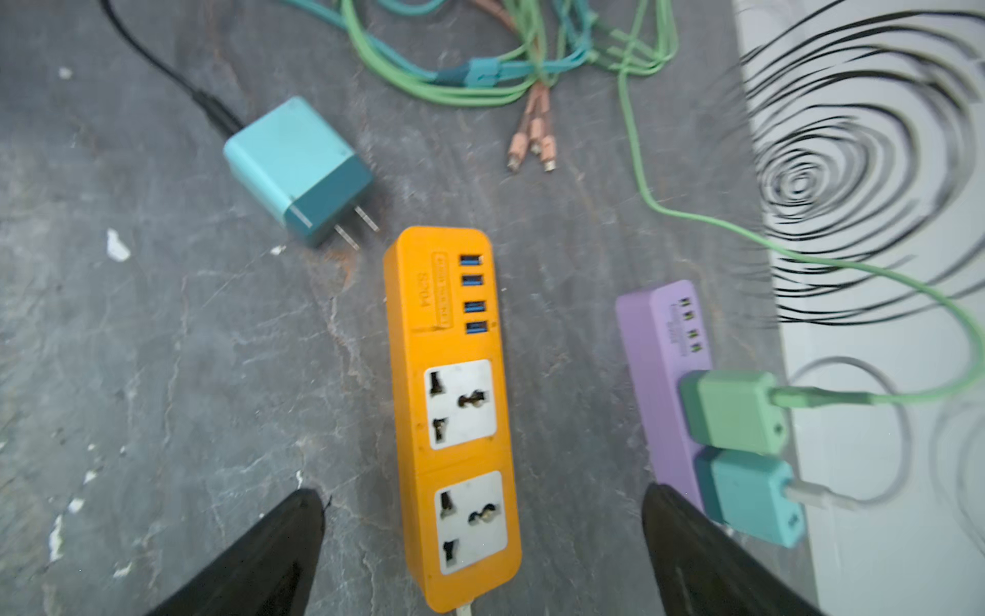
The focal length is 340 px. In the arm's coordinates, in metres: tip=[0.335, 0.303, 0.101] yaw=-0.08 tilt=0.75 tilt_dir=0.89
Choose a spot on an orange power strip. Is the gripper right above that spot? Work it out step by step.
Orange power strip: pixel (442, 311)
Going straight down, the gripper lands at: (407, 445)
Offset right in the picture ≈ 0.016 m
Offset up in the picture ≈ 0.056 m
Picture right, in the arm's axes = (cos(yaw), sin(yaw)) = (cos(-0.08), sin(-0.08)) = (0.997, -0.080)
Picture up, in the arm's axes = (-sin(yaw), cos(yaw)) = (0.080, 0.997)
Move = offset right * picture right + offset up * picture up = 0.016 * (0.997, -0.080) + 0.056 * (0.080, 0.997) = (0.020, 0.055) m
Goal = tip + move = (0.335, 0.303) + (0.020, 0.055) = (0.355, 0.358) m
Distance to move = sqrt(0.020^2 + 0.055^2) = 0.059 m
Lined up (within 0.02 m)? 0.059 >= 0.02, so no
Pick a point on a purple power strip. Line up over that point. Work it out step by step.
Purple power strip: pixel (658, 315)
Going straight down, the gripper lands at: (407, 445)
Offset right in the picture ≈ 0.168 m
Offset up in the picture ≈ 0.062 m
Picture right, in the arm's axes = (cos(yaw), sin(yaw)) = (cos(-0.08), sin(-0.08)) = (0.997, -0.080)
Picture up, in the arm's axes = (-sin(yaw), cos(yaw)) = (0.080, 0.997)
Move = offset right * picture right + offset up * picture up = 0.168 * (0.997, -0.080) + 0.062 * (0.080, 0.997) = (0.172, 0.048) m
Goal = tip + move = (0.335, 0.303) + (0.172, 0.048) = (0.507, 0.351) m
Distance to move = sqrt(0.172^2 + 0.048^2) = 0.179 m
Lined up before the move (within 0.02 m)? 0.179 >= 0.02, so no
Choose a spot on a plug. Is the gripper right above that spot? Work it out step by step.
Plug: pixel (299, 168)
Going straight down, the gripper lands at: (407, 445)
Offset right in the picture ≈ -0.049 m
Offset up in the picture ≈ 0.109 m
Picture right, in the arm's axes = (cos(yaw), sin(yaw)) = (cos(-0.08), sin(-0.08)) = (0.997, -0.080)
Picture up, in the arm's axes = (-sin(yaw), cos(yaw)) = (0.080, 0.997)
Move = offset right * picture right + offset up * picture up = -0.049 * (0.997, -0.080) + 0.109 * (0.080, 0.997) = (-0.040, 0.113) m
Goal = tip + move = (0.335, 0.303) + (-0.040, 0.113) = (0.295, 0.416) m
Distance to move = sqrt((-0.040)^2 + 0.113^2) = 0.120 m
Lined up (within 0.02 m)? 0.120 >= 0.02, so no
